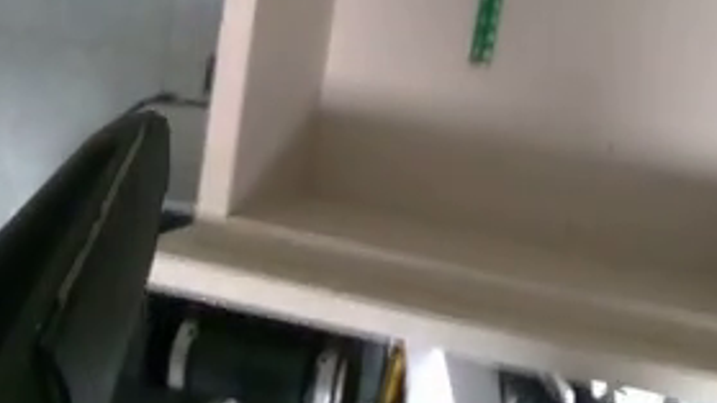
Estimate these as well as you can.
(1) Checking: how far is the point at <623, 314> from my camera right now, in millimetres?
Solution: Approximately 421 millimetres.
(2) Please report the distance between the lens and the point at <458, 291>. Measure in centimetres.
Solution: Approximately 43.9 centimetres.
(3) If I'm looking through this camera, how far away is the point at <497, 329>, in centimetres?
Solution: Approximately 40.4 centimetres.
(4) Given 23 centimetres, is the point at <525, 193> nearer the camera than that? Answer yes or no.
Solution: No.
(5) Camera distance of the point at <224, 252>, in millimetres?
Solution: Approximately 451 millimetres.
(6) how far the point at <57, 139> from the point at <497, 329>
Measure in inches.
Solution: Approximately 31.1 inches.
